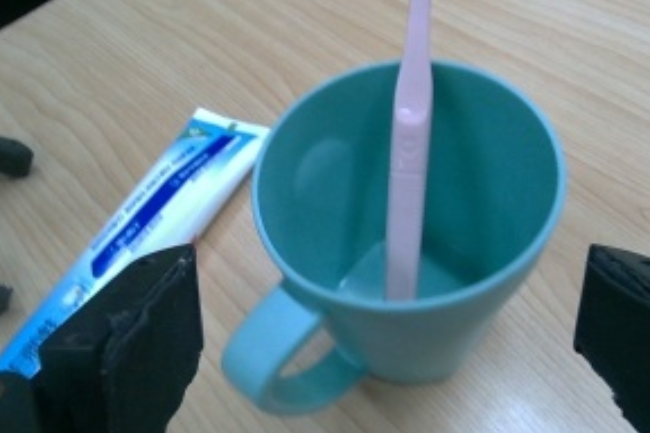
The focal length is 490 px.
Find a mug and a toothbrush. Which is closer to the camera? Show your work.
Mug: pixel (490, 197), depth ≈ 18.3 cm
Toothbrush: pixel (409, 143), depth ≈ 15.6 cm
Depths: 15.6 < 18.3
Answer: toothbrush
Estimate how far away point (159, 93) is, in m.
0.322
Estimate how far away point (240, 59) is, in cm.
32.8
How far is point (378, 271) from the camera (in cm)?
22.8
